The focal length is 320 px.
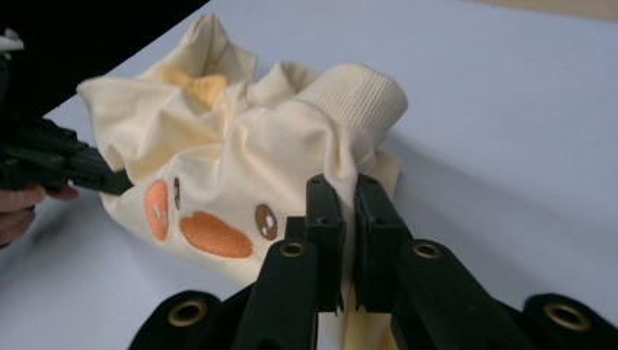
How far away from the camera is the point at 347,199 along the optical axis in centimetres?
9.4

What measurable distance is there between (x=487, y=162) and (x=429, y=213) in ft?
0.166

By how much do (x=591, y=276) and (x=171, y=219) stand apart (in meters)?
0.206

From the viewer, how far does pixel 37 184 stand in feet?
0.738

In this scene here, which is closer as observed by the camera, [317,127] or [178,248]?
[317,127]

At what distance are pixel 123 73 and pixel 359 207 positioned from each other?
19.08 inches

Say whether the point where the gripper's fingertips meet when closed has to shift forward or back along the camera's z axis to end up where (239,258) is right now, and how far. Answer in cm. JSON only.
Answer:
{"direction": "forward", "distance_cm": 2.8}

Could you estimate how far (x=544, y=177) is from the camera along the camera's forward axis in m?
0.181

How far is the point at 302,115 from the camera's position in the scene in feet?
0.356

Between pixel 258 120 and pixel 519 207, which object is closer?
pixel 258 120

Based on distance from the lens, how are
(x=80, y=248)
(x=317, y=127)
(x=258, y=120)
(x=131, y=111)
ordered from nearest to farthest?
(x=317, y=127) < (x=258, y=120) < (x=131, y=111) < (x=80, y=248)

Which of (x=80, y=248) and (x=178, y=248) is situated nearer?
(x=178, y=248)

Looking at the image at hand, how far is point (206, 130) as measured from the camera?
180 mm

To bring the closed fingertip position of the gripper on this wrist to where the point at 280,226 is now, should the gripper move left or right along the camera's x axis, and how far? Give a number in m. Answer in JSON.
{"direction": "left", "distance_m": 0.020}

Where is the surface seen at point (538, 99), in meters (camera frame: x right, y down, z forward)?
(0.155, -0.050, 0.212)

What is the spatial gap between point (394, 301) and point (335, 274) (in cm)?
1.5

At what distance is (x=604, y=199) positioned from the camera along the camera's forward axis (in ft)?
0.538

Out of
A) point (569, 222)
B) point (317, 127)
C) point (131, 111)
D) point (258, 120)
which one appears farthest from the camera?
point (131, 111)

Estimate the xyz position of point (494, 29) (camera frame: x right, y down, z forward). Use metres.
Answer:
(0.156, -0.122, 0.264)

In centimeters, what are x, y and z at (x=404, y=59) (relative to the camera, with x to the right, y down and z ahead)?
(8.5, -10.2, 27.8)

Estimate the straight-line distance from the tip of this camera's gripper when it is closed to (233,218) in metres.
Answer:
0.049

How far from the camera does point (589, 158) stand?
0.179 m

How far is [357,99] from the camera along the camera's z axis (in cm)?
10.7

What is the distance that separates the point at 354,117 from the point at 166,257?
0.629 ft

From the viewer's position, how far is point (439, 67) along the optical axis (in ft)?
0.848

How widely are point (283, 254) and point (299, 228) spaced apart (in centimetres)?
1.8

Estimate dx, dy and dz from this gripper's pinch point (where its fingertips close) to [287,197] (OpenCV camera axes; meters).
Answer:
(-0.017, 0.002, 0.006)
